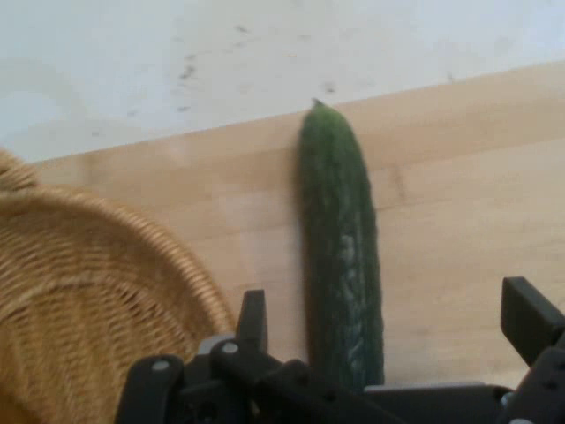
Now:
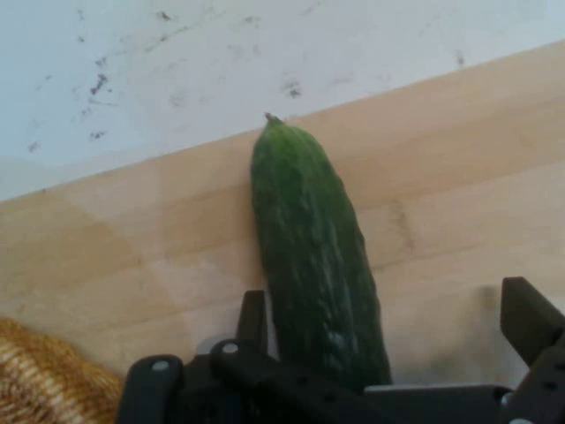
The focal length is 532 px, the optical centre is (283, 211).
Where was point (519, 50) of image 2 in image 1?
[491, 72]
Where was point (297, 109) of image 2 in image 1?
[331, 100]
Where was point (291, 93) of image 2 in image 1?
[328, 90]
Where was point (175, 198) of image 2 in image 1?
[238, 154]
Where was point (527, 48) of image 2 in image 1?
[497, 71]
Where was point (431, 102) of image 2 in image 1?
[427, 102]
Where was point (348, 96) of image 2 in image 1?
[369, 94]
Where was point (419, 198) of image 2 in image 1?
[414, 166]
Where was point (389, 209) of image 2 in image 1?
[392, 172]
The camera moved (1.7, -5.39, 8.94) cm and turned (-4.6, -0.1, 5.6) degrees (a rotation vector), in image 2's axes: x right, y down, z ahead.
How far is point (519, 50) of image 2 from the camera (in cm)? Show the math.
In image 1: (491, 72)
Lens distortion: small
Without the rotation = (491, 72) rotated by (4.6, 0.1, -5.6) degrees = (480, 5)
Shift in y = 5 - 50 = -45 px
Pixels from centre = 5 - 211 = -206 px
Depth = (focal length * move down - pixels from centre * move ahead) / shift = (532 * (-5.39) - (-206) * 8.94) / (-45) = (-2867.48 - (-1841.64)) / (-45) = -1025.84 / (-45) = 22.8 cm
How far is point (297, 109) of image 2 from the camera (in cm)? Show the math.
In image 1: (331, 100)
Lens distortion: small
Without the rotation = (331, 100) rotated by (4.6, 0.1, -5.6) degrees = (320, 50)
Shift in y = 50 - 109 = -59 px
Pixels from centre = 50 - 211 = -161 px
Depth = (focal length * move down - pixels from centre * move ahead) / shift = (532 * (-5.39) - (-161) * 8.94) / (-59) = (-2867.48 - (-1439.34)) / (-59) = -1428.14 / (-59) = 24.2 cm
